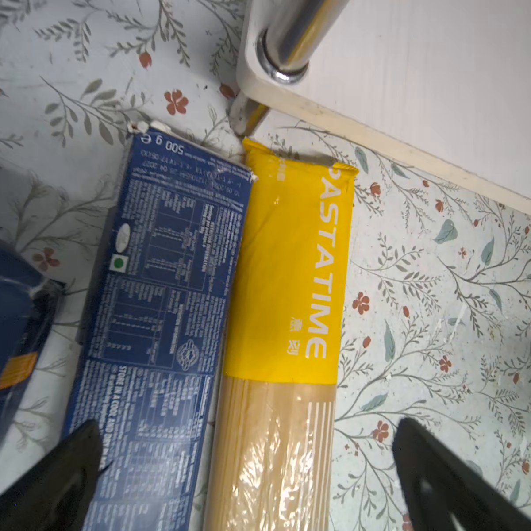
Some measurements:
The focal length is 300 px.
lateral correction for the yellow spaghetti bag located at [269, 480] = Right
